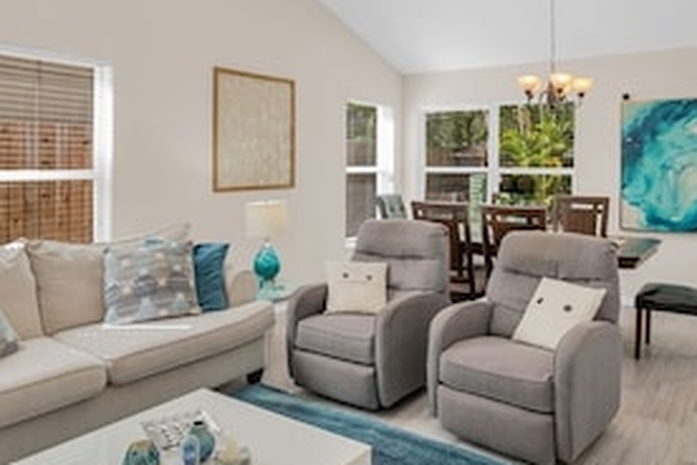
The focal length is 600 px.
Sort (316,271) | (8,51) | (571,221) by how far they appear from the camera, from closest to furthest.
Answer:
(8,51) < (571,221) < (316,271)

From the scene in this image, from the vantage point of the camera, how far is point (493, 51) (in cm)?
551

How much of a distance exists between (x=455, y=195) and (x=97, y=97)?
12.3 ft

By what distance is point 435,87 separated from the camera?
20.5 ft

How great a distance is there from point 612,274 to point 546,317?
43 centimetres

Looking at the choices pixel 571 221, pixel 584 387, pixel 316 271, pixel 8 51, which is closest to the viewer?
pixel 584 387

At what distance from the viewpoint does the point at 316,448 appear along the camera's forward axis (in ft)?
7.27

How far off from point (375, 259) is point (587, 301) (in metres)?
1.39

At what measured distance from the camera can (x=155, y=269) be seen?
3481mm

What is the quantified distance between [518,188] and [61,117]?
163 inches

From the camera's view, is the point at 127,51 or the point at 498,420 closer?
the point at 498,420

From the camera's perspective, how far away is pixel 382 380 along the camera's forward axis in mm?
3191

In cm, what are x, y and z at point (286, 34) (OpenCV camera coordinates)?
(-51, -174, 498)

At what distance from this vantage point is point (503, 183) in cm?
605

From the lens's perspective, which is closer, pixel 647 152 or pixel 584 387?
pixel 584 387

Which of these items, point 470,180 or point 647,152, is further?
point 470,180

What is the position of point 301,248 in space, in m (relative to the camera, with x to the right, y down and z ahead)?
(-0.39, 0.09, 5.41)

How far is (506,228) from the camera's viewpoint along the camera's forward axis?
13.7ft

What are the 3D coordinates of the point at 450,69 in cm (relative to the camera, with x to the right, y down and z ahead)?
(111, -177, 608)

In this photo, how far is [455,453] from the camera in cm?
282

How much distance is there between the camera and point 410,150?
655 cm

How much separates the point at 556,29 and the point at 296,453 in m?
4.21

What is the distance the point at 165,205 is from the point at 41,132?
923mm
